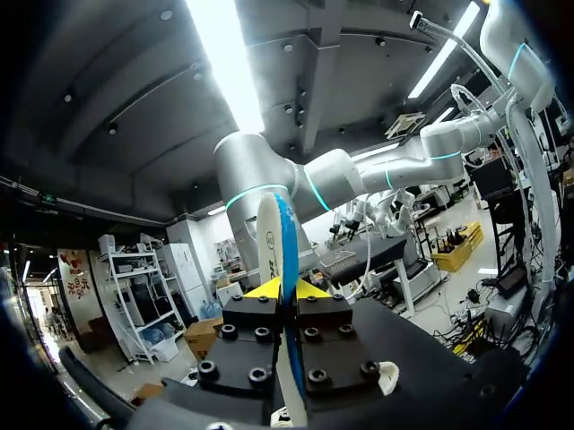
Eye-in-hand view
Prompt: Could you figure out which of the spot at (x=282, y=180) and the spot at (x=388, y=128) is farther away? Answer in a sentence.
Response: For the spot at (x=282, y=180) versus the spot at (x=388, y=128), the deeper object is the spot at (x=388, y=128).

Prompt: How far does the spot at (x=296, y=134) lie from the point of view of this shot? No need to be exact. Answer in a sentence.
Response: From the viewpoint of this photo, the spot at (x=296, y=134) is 4.3 m away.

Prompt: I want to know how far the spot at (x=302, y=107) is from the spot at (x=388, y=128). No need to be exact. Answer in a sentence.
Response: Going straight from the spot at (x=302, y=107) to the spot at (x=388, y=128) covers 3.0 m.

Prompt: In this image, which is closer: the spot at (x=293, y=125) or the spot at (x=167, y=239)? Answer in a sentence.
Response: Of the spot at (x=293, y=125) and the spot at (x=167, y=239), nearest the camera position is the spot at (x=293, y=125).

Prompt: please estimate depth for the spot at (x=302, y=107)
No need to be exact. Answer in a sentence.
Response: Measured from the camera, the spot at (x=302, y=107) is 3.1 m away.

